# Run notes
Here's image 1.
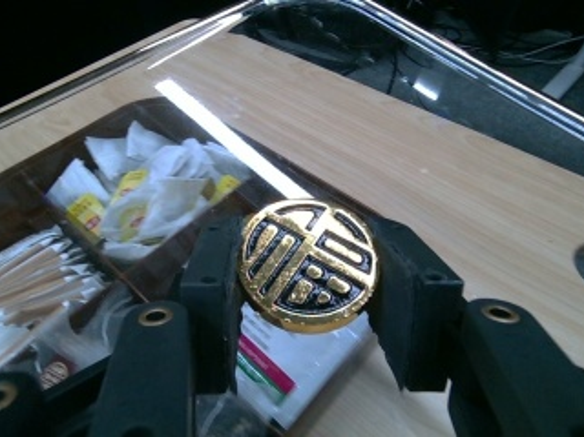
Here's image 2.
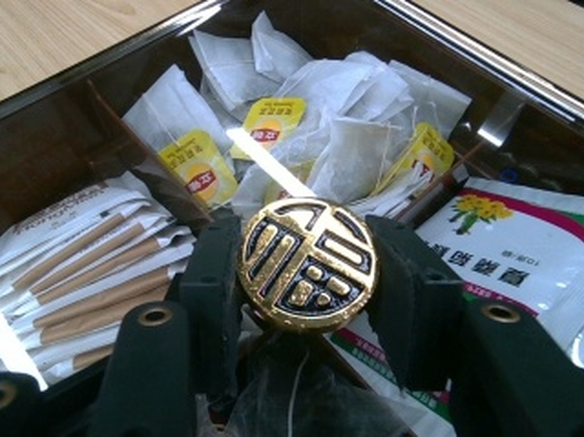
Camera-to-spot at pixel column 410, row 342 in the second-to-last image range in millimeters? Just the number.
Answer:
71
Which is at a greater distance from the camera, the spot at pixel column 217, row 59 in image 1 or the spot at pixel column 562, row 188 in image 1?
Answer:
spot at pixel column 217, row 59 in image 1
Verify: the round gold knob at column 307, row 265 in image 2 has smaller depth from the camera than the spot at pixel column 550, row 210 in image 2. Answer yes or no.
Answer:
yes
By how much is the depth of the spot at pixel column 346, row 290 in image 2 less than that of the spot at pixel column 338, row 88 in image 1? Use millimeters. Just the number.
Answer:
354
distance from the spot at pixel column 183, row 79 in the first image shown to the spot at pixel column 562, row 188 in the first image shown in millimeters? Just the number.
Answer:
389
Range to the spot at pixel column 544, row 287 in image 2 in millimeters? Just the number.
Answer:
127
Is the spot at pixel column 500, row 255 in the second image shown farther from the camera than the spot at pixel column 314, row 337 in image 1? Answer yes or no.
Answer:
no
